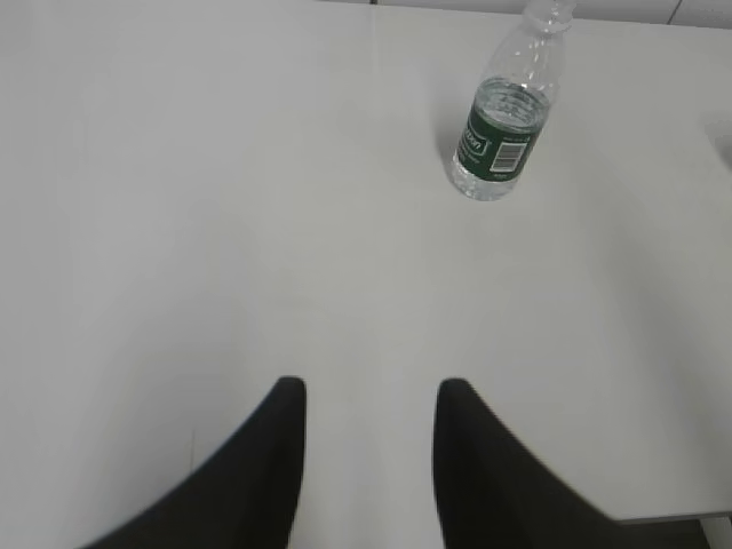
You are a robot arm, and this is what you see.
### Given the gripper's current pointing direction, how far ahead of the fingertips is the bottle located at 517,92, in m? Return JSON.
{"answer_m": 0.326}

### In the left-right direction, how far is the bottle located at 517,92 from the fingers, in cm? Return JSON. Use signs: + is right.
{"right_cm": 10.6}

